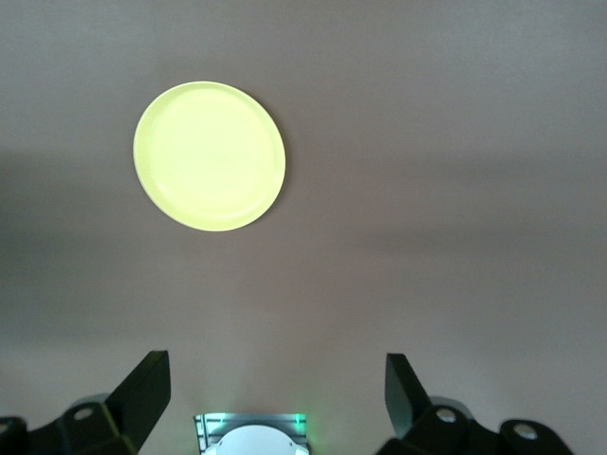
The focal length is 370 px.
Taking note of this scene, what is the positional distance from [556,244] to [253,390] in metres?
0.52

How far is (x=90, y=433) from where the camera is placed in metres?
0.10

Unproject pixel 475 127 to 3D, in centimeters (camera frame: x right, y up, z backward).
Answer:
(21.0, 12.6, -45.2)

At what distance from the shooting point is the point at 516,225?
1.645ft

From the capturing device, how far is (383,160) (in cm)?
46.7

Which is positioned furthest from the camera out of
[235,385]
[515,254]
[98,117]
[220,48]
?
[235,385]

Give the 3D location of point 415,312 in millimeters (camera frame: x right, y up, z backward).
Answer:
(167, -126, -555)

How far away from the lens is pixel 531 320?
0.56m

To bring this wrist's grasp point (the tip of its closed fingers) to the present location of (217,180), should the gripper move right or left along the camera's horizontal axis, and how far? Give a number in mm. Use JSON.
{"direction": "left", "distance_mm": 103}

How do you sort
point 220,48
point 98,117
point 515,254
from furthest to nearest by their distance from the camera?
point 515,254 > point 98,117 > point 220,48

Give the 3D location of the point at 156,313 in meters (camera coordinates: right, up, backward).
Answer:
(-0.227, -0.128, -0.555)

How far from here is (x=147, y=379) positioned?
128 millimetres

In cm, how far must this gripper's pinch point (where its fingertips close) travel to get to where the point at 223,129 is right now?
34.9

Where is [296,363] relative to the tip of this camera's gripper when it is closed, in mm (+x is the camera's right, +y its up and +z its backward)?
(-5, -158, -429)

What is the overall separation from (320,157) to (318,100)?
0.226 feet

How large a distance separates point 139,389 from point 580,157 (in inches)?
21.79

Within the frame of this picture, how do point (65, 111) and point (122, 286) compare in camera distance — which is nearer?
point (65, 111)

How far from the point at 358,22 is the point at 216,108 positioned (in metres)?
0.19

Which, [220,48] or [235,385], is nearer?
[220,48]

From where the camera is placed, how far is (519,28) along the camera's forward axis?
411 millimetres

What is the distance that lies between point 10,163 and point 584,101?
720 mm

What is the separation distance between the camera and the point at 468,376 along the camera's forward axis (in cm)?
60.5

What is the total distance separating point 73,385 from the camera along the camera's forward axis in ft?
2.00

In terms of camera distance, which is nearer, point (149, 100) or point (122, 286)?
point (149, 100)

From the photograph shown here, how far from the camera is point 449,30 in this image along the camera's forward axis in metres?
0.41

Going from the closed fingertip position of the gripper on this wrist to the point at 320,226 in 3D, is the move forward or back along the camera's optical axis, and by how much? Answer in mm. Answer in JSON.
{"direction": "forward", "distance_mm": 338}

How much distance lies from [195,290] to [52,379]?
31.2 centimetres
